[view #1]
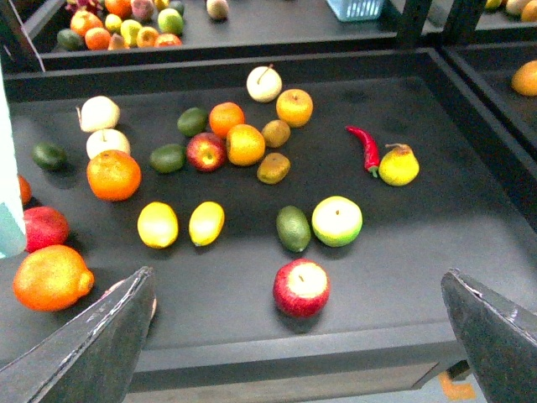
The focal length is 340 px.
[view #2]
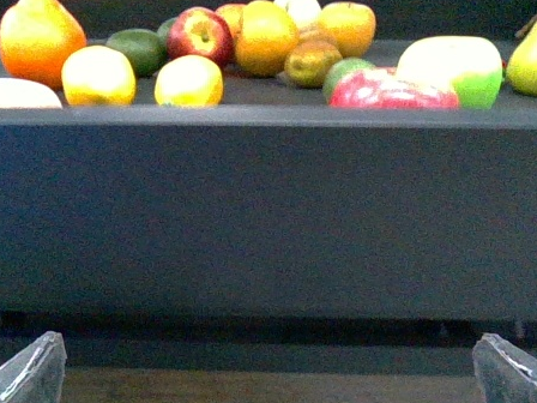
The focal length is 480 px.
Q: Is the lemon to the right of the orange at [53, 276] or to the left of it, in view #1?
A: right
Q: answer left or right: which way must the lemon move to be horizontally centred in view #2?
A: right
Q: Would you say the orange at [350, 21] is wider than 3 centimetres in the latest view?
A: yes
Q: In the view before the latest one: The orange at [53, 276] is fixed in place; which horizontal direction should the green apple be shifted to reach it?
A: left
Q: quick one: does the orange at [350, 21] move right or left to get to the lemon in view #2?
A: left
